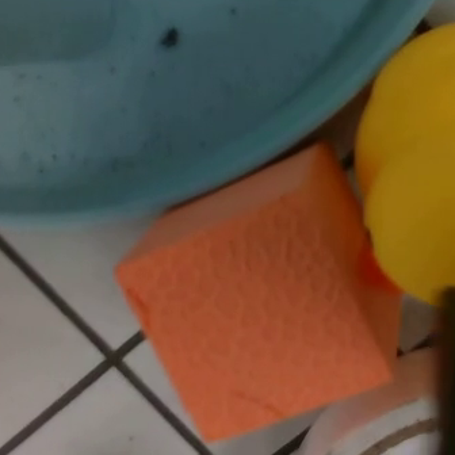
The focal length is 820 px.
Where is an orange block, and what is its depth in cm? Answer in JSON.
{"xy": [259, 310], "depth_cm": 14.1}
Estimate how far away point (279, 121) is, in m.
0.17
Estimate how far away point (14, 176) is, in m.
0.18
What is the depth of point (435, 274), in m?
0.13
